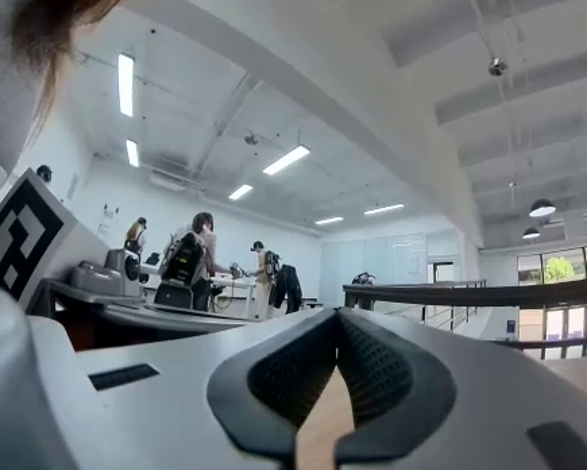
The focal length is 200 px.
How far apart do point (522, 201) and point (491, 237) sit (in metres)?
1.578

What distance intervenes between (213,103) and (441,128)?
431.7 cm

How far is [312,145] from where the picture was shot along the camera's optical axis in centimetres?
433.8

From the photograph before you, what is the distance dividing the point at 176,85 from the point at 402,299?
170.69 inches

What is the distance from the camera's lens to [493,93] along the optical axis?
1.854 metres

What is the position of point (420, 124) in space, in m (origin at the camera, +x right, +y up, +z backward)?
(1.732, 1.519, -2.221)

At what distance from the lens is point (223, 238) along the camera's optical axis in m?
6.797

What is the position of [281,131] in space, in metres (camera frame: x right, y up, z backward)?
(-0.316, 2.167, -4.025)

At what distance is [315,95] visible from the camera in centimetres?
119.0

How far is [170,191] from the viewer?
19.826 ft

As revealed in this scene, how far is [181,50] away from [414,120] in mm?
3517

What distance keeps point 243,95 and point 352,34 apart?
81.34 inches

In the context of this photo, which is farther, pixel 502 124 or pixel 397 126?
pixel 502 124

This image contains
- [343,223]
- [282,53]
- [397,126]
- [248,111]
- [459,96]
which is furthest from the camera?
[343,223]

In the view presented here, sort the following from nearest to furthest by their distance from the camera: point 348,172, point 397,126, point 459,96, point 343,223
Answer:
point 397,126
point 459,96
point 348,172
point 343,223

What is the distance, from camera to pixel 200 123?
381.2 cm

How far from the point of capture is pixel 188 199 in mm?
6303

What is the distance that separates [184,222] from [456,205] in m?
7.207

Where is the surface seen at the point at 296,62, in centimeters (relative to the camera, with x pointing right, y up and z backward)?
(-2.7, 106.1, -101.8)

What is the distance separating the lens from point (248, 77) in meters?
2.508

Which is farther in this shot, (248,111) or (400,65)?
(248,111)

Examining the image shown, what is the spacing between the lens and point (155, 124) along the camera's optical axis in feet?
12.947

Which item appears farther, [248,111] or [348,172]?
[348,172]
